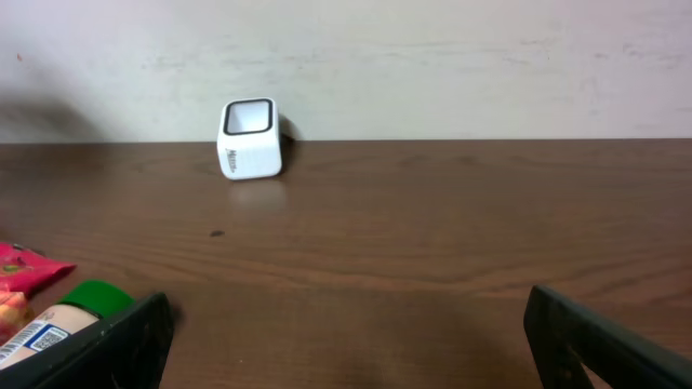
tool tip to the red sachet at <29, 270>: 15.9 inches
